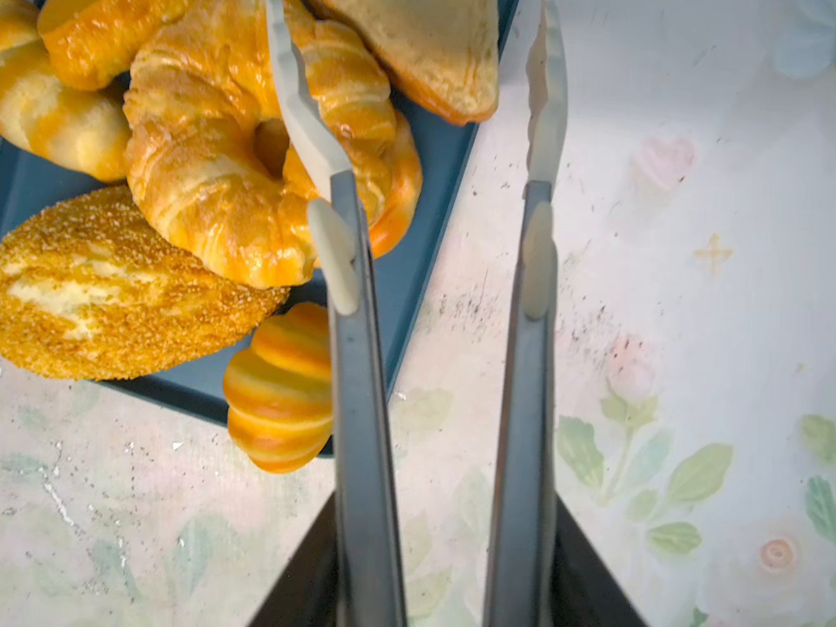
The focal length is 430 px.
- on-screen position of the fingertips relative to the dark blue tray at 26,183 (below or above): below
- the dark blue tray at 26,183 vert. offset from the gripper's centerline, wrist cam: 9 mm up
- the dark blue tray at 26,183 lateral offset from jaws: 255 mm to the left
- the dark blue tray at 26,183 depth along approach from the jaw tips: 204 mm
